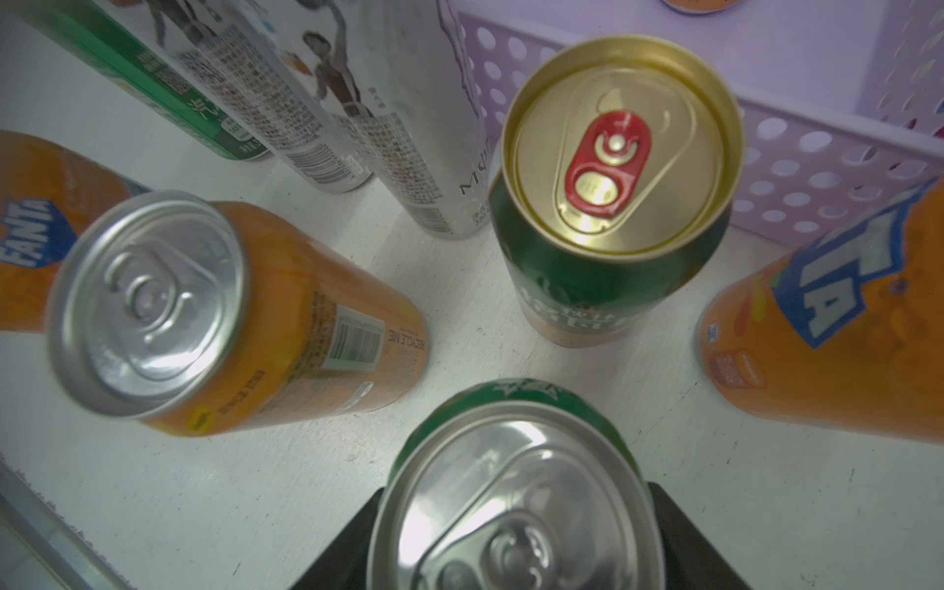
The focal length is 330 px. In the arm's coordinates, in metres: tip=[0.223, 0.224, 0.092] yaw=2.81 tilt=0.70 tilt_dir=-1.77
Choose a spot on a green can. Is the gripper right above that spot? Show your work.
Green can: pixel (511, 459)
Spot straight below the gripper: (500, 497)
Offset right in the image ~ 0.006 m
Offset up in the image ~ 0.015 m
Image right, in the arm's axes = (cos(yaw), sin(yaw)) = (cos(2.81), sin(2.81)) = (-0.946, 0.326)
Image up, in the arm's axes = (-sin(yaw), cos(yaw)) = (-0.326, -0.946)
Move = offset right * image right + offset up * image up = 0.006 * (-0.946, 0.326) + 0.015 * (-0.326, -0.946) = (-0.011, -0.012) m
New position = tip + move = (0.223, 0.224) + (-0.011, -0.012) = (0.212, 0.212) m
Distance to move = sqrt((-0.011)**2 + (-0.012)**2) = 0.016 m
Lined up (within 0.02 m)? 0.016 < 0.02, so yes
